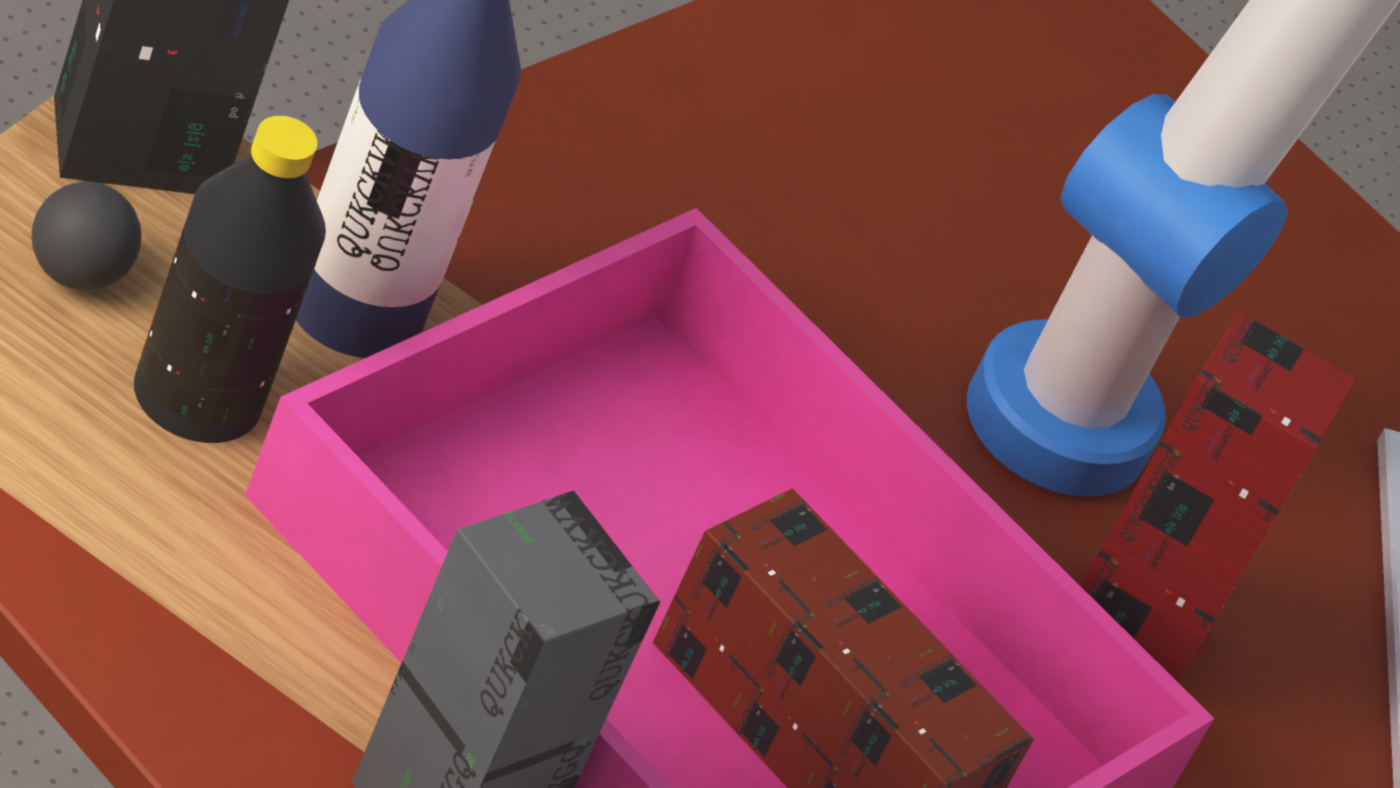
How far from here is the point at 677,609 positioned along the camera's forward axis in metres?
2.41

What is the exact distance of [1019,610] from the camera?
2.48 m

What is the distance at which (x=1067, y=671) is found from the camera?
8.111ft

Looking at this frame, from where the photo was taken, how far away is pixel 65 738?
3454 mm

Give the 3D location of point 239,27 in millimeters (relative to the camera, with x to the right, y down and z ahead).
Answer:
(-239, -190, 2475)

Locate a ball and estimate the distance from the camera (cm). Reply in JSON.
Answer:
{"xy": [86, 236], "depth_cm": 244.6}

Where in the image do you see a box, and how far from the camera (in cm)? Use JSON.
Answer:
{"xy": [513, 656], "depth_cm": 217.7}

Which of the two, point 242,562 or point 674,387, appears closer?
point 242,562

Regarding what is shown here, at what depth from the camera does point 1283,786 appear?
2.51 m

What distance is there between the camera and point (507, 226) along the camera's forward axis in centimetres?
262.2

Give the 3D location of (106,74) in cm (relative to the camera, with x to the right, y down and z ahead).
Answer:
(-31.0, -16.7, 248.7)

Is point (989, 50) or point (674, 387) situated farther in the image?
point (989, 50)

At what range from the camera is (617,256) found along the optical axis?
8.266 ft

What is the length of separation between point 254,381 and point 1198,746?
0.53 meters

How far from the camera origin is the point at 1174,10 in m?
4.46

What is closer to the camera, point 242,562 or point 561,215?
point 242,562

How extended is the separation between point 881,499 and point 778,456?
0.219ft

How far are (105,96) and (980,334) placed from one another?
20.41 inches

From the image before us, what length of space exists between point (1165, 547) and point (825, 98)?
16.87 inches
